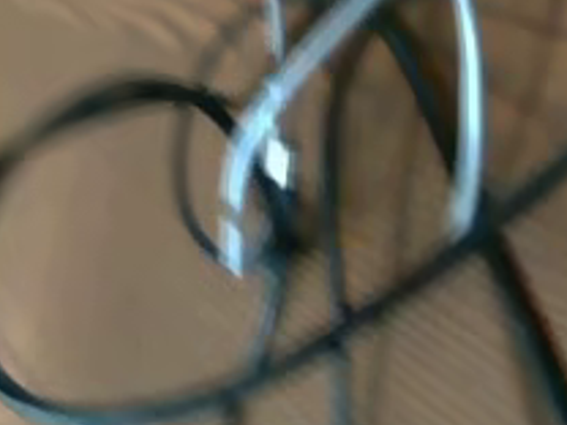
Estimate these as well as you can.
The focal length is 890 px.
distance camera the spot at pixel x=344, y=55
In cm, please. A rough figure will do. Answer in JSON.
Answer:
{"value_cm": 28}
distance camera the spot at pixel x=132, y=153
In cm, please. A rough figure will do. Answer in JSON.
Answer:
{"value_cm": 41}
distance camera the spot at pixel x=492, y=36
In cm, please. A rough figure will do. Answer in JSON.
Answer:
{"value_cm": 23}
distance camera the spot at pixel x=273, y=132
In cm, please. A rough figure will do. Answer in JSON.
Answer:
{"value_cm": 30}
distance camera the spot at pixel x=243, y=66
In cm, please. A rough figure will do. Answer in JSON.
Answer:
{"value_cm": 34}
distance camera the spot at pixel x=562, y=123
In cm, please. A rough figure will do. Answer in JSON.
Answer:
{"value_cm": 20}
